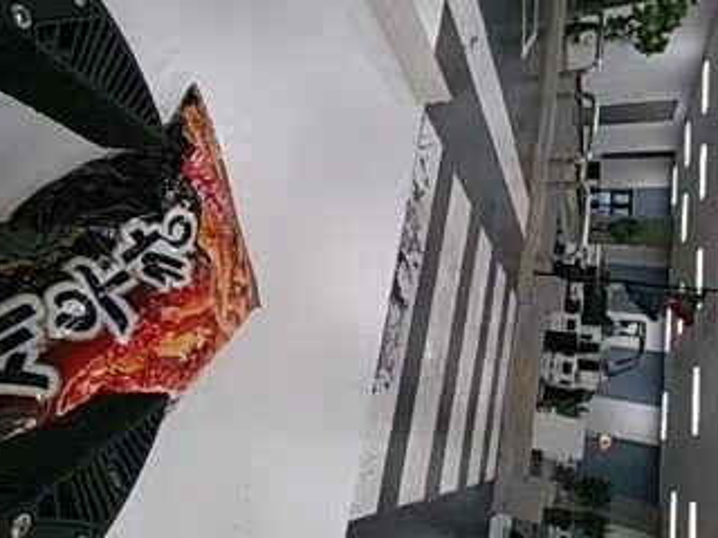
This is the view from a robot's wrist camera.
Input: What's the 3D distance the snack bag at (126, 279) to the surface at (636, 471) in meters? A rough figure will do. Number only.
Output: 15.4
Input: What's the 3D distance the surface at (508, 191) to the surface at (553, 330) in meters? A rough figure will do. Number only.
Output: 4.3
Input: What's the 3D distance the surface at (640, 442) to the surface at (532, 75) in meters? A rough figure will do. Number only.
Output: 11.0
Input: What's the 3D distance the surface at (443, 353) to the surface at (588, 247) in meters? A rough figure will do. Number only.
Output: 6.5
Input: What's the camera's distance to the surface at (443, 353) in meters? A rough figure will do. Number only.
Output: 3.6
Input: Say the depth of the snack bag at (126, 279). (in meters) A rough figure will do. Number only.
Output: 0.2
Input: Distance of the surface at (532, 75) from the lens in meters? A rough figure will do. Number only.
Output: 6.3
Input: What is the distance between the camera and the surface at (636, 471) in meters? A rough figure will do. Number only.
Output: 12.8
